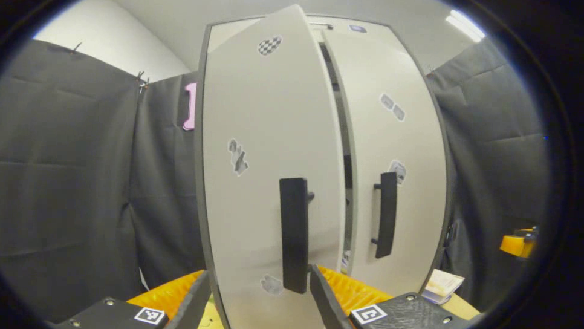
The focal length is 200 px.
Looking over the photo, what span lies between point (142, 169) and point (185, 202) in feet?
1.072

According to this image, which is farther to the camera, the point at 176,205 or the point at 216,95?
the point at 176,205

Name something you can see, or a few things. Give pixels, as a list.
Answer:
- smooth grey shoe cabinet (393, 138)

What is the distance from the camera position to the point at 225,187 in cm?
31.5

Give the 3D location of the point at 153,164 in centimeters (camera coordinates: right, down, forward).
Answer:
(-70.8, -1.0, 80.9)

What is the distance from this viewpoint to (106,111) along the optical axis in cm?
61.9

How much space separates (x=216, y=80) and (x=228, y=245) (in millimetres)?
372

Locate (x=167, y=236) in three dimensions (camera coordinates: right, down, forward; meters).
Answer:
(-0.622, 0.418, 0.769)

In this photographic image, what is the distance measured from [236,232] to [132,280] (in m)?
0.928

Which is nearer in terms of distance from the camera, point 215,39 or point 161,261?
point 215,39

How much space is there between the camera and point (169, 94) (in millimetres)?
885

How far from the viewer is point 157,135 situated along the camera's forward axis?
0.845 m

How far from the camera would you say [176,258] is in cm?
76.4

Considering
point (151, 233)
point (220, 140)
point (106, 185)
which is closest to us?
point (220, 140)

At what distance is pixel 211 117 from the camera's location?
341 millimetres

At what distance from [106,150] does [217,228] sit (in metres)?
0.853

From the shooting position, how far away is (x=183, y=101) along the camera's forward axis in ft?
2.907

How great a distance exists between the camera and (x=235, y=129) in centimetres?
30.9
